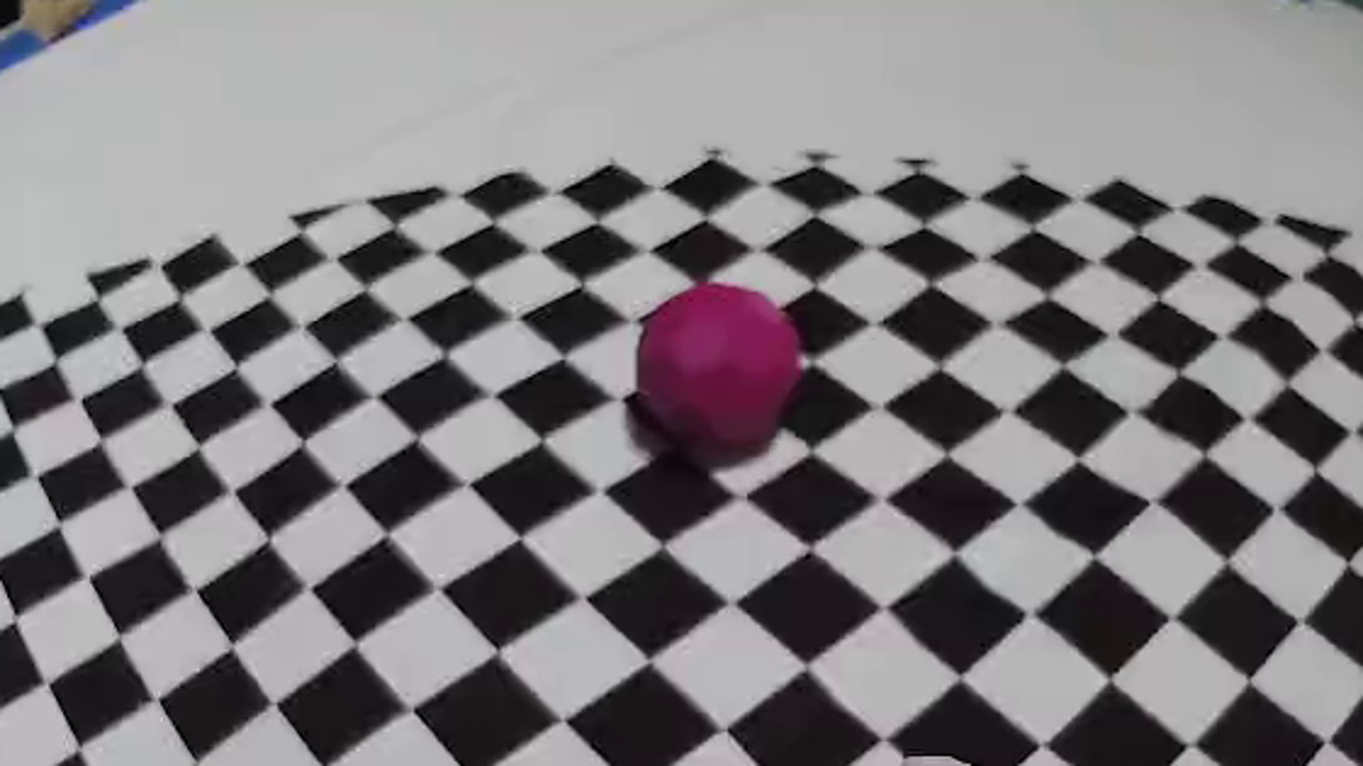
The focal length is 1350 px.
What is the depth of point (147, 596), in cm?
25.1
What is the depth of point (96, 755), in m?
0.225
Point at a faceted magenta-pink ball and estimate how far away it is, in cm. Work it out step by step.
Pixel: (719, 346)
Edge pixels: (638, 365), (799, 365)
Apparent size = 799 - 638 = 161 px
Actual size ≈ 3.2 cm
Distance from the camera = focal length × actual size / apparent size = 1350 × 3.2 / 161 = 26.8 cm
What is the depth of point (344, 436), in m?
0.281
